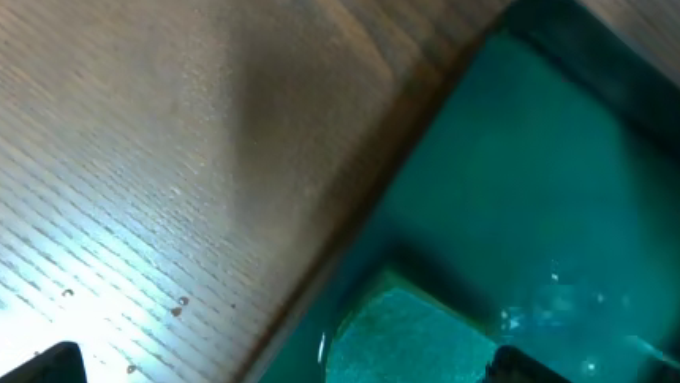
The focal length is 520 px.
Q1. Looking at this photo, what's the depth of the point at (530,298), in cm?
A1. The point at (530,298) sits about 26.3 cm away.

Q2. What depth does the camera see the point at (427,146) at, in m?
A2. Somewhere near 0.245 m.

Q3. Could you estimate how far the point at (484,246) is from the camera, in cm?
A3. Estimated at 25.6 cm.

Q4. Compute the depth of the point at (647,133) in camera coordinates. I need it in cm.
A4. 27.1 cm, roughly.

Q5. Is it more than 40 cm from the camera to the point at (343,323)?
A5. No

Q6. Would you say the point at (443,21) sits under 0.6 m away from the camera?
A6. Yes

